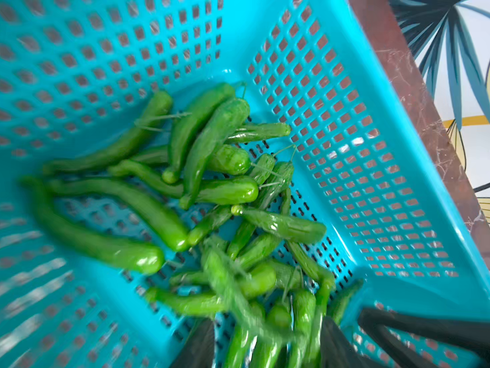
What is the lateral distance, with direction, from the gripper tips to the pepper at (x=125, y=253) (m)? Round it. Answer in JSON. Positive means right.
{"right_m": -0.10}
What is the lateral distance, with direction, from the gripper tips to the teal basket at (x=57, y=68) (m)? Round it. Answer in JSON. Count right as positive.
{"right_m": -0.11}
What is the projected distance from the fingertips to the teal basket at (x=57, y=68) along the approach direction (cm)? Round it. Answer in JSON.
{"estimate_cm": 8}
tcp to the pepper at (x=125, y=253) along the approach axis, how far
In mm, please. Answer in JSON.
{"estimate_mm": 62}
